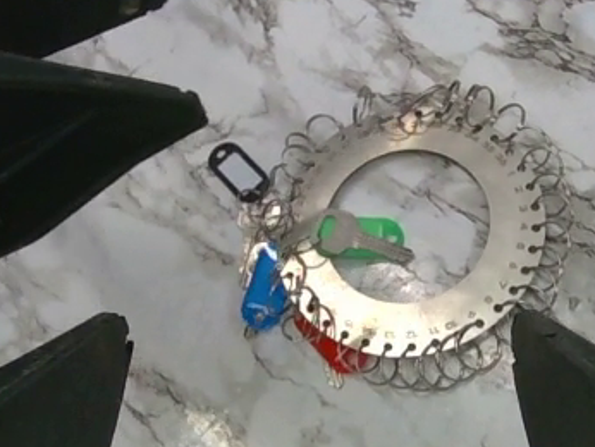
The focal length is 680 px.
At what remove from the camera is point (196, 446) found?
34.9 centimetres

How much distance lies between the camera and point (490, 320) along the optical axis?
318 mm

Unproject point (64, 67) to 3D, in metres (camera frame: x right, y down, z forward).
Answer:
(-0.069, -0.046, 0.205)

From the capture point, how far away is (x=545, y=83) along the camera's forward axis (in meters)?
0.355

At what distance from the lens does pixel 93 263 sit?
41.4cm

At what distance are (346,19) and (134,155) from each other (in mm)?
233

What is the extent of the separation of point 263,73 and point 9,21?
0.565 feet

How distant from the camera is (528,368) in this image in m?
0.132

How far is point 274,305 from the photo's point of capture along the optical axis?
35.6 centimetres

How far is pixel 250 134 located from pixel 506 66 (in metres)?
0.153

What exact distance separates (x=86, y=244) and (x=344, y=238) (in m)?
0.165

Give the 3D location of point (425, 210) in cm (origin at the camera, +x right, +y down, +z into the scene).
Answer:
(6.8, -0.7, 35.3)

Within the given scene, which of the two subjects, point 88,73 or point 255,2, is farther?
point 255,2

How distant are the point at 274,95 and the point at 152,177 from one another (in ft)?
0.297

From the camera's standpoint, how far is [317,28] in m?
0.422

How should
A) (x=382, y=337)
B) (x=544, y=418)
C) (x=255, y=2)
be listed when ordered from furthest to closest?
1. (x=255, y=2)
2. (x=382, y=337)
3. (x=544, y=418)

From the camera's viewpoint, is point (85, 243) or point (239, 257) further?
point (85, 243)

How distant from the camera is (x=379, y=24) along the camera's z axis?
0.406 meters

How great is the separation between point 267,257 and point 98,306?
109 mm

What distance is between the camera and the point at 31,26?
28.3cm

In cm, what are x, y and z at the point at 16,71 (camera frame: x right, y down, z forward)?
(-7.8, -4.2, 19.3)

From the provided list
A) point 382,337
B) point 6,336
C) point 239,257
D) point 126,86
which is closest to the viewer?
point 126,86

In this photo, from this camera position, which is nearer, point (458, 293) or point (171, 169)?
point (458, 293)
